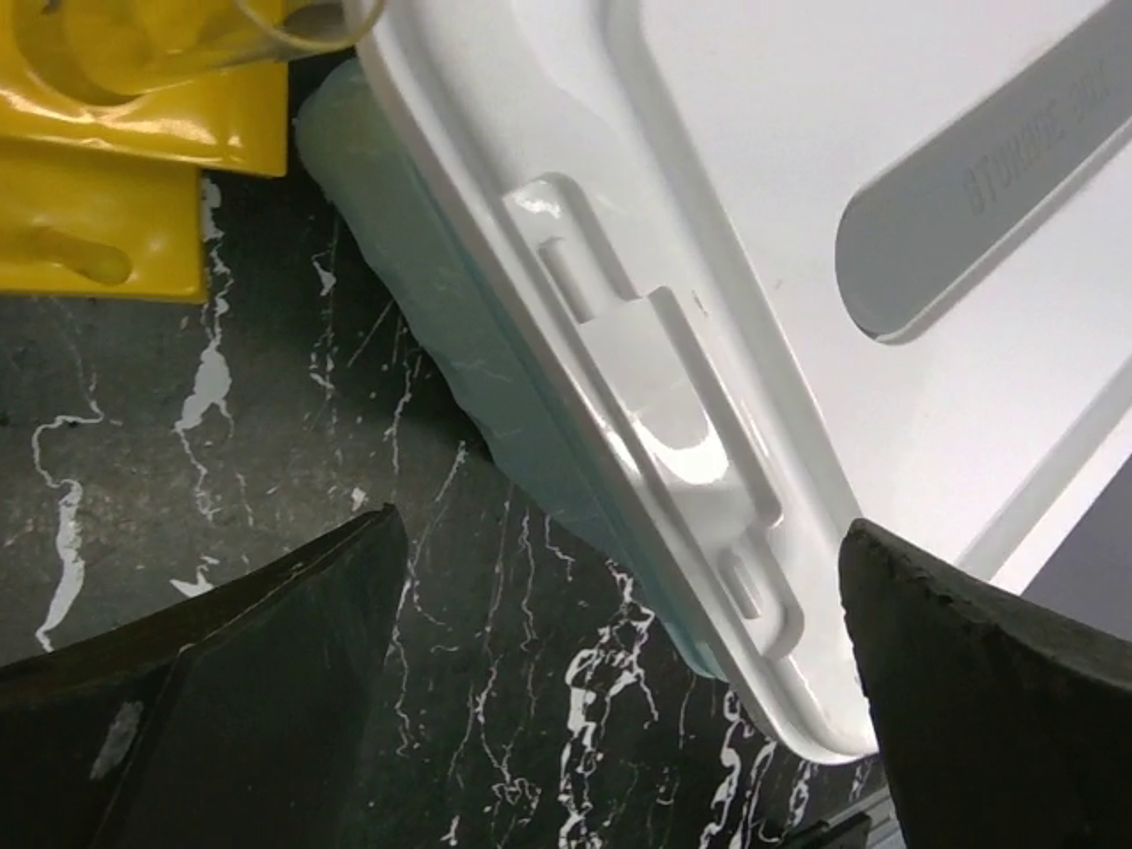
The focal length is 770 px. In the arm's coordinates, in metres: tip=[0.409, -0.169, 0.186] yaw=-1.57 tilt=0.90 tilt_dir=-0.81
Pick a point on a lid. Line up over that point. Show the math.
Lid: pixel (777, 142)
Where the gripper would land: (616, 523)
Gap right in the image: about 0.044 m
Gap up in the image: about 0.071 m
Image right, in the arm's axes = (cos(yaw), sin(yaw)) = (cos(-1.57), sin(-1.57)) = (0.001, -1.000)
Image up, in the arm's axes = (-sin(yaw), cos(yaw)) = (1.000, 0.001)
Move = gap right * image right + gap up * image up = 0.044 * (0.001, -1.000) + 0.071 * (1.000, 0.001) = (0.071, -0.044) m
Goal = tip + move = (0.409, -0.169) + (0.071, -0.044) = (0.480, -0.213) m
Length of the move = sqrt(0.071^2 + (-0.044)^2) = 0.084 m
Lined up to begin with (within 0.02 m)? 0.084 >= 0.02, so no
